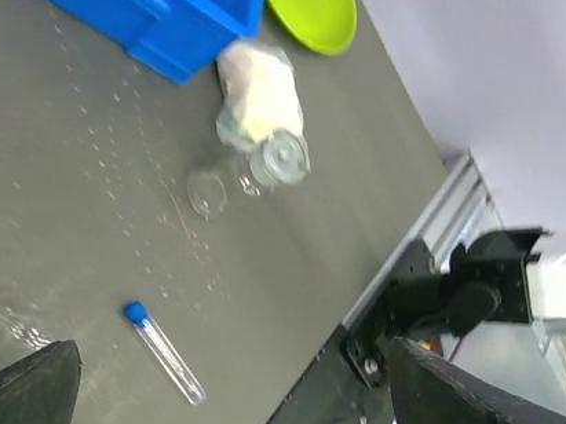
The blue bin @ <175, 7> lies ahead of the gripper tips, along the gripper axis, by 28.2 centimetres.
From the end effector fingertips to the small plastic bag @ <262, 105> it is 35.1 centimetres.
In the photo, the blue bin is found to the left of the gripper.
